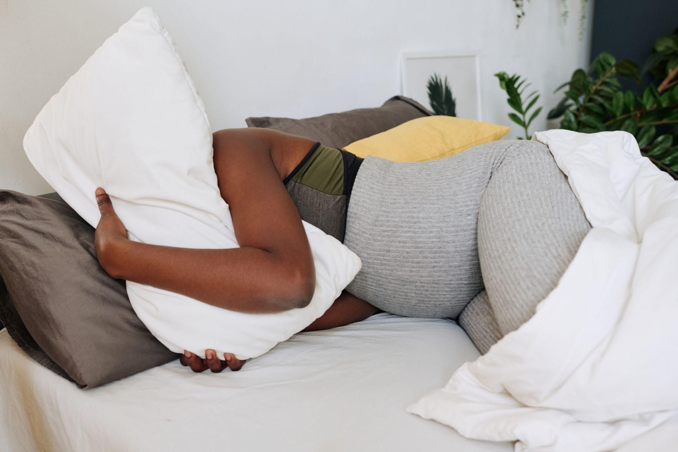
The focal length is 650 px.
[INFO] shallower of the woman lying in bed near 373,223 and the grey pillow near 346,123: the woman lying in bed
[INFO] deeper object, the yellow pillow near 428,139 vs the white pillow near 162,183: the yellow pillow
